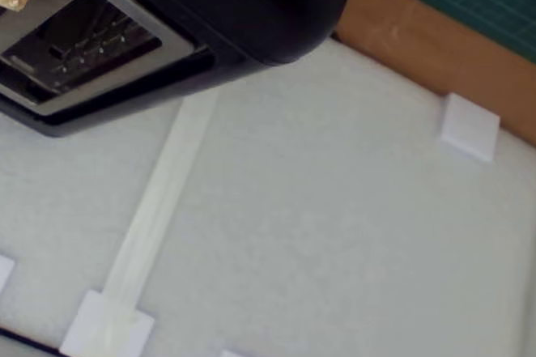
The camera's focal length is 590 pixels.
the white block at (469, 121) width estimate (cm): 8
